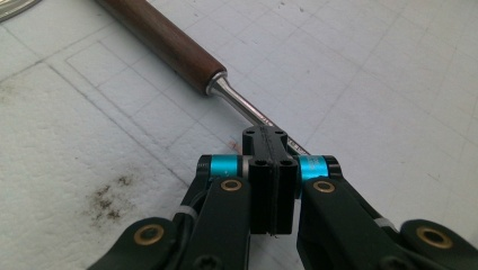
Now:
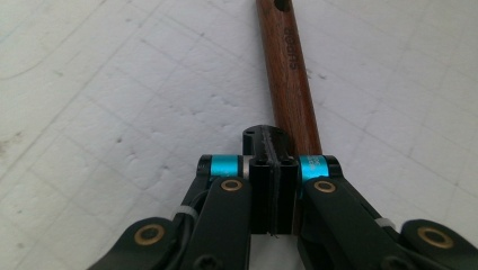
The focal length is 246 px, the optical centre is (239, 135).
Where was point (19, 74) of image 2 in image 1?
out of view
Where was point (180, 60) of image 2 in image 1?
out of view
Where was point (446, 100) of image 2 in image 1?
[445, 13]
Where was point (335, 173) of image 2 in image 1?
on the gripper
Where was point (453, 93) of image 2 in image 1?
[449, 11]
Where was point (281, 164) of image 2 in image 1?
on the gripper
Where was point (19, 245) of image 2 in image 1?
[195, 15]
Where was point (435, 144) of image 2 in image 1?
[441, 29]
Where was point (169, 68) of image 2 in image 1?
out of view
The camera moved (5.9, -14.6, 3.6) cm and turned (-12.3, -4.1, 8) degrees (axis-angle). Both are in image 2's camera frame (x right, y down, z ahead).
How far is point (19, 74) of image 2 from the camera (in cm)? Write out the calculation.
In image 1: out of view, so can't triangulate
Estimated depth ≈ 11.8 cm
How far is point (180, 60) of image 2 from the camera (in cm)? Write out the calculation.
In image 1: out of view, so can't triangulate
Estimated depth ≈ 12.4 cm
